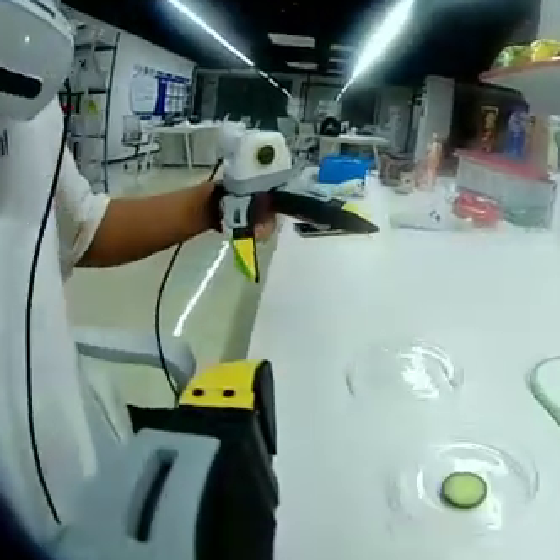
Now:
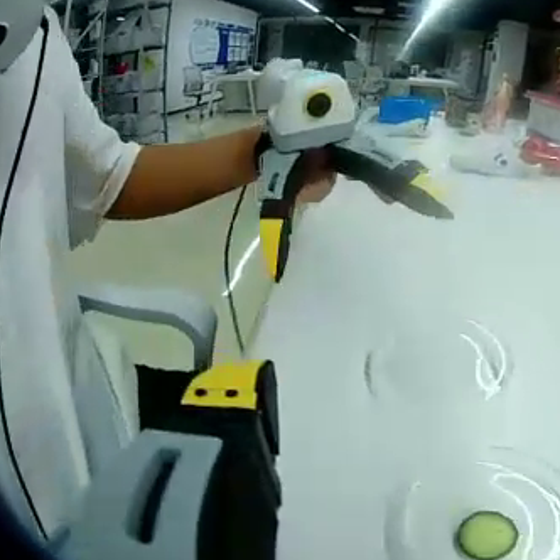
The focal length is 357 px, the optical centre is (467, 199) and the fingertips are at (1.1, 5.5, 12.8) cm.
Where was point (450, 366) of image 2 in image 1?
[413, 373]
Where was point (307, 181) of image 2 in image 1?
[258, 220]
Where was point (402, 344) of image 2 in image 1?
[371, 358]
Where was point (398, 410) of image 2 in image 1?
[377, 409]
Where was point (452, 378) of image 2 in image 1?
[416, 381]
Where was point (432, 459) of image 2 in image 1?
[411, 439]
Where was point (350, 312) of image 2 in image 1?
[323, 336]
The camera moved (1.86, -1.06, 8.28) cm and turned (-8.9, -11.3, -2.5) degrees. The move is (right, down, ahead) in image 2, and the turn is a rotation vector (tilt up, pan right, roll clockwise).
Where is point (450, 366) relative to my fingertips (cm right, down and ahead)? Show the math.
In image 1: (413, 373)
Lens distortion: too large to triangulate
Depth ≈ 25.4 cm
Right of the camera ≈ -1.3 cm
Down from the camera ≈ 13.0 cm
From the fingertips = (right, down, depth) - fingertips = (-1.3, 13.0, 25.4) - (1.1, 5.5, 12.8) = (-2.4, 7.5, 12.6) cm
Between the fingers? no
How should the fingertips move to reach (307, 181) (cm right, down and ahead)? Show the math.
In image 1: (258, 220)
Lens distortion: too large to triangulate
Depth ≈ 30.7 cm
Right of the camera ≈ -14.8 cm
Down from the camera ≈ -1.7 cm
From the fingertips = (right, down, depth) - fingertips = (-14.8, -1.7, 30.7) - (1.1, 5.5, 12.8) = (-15.9, -7.2, 17.9) cm
Between the fingers? no
